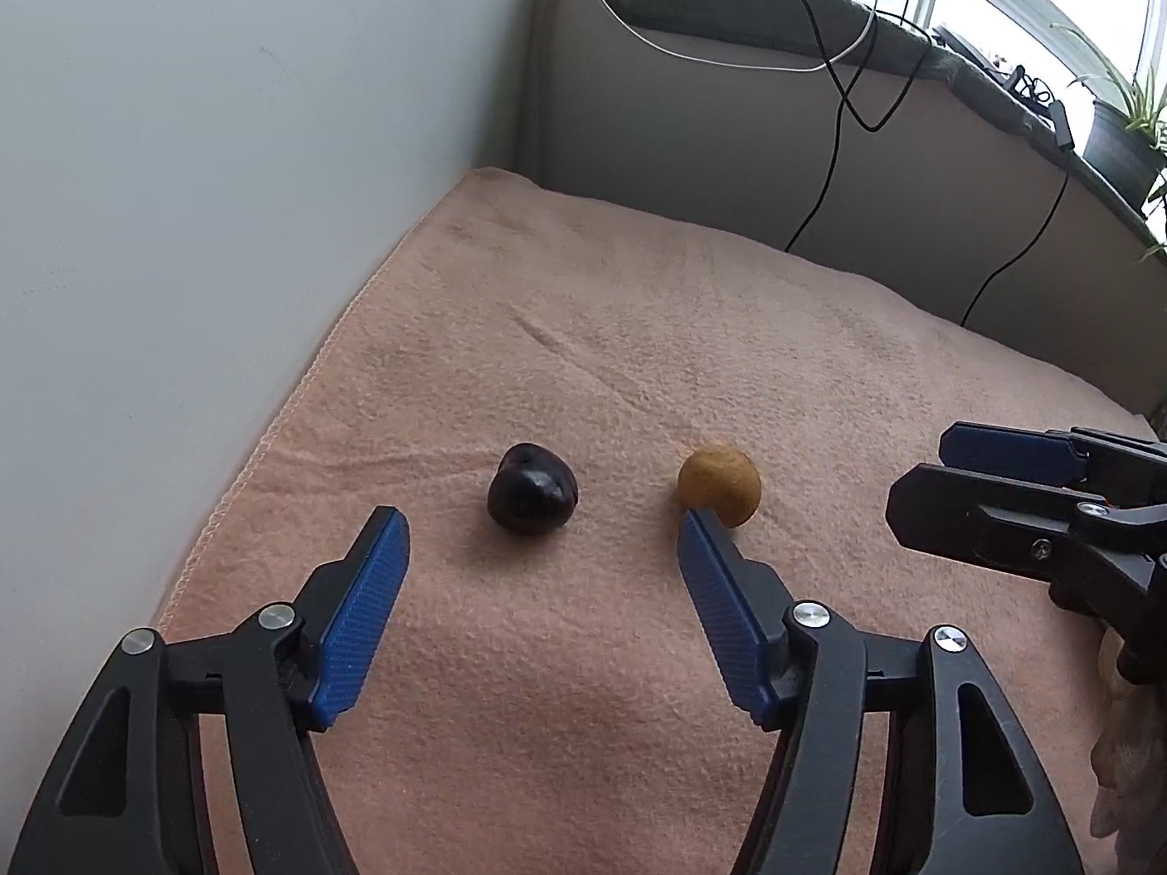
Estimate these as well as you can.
foreground pick, the small tan fruit at 717,483 vs the peach towel - The small tan fruit.
distance from camera to the dark purple fruit at 532,500 - 6 inches.
the grey ledge depth (from camera) - 12 inches.
the dark purple fruit at 532,500 width, estimated - 1 inch.
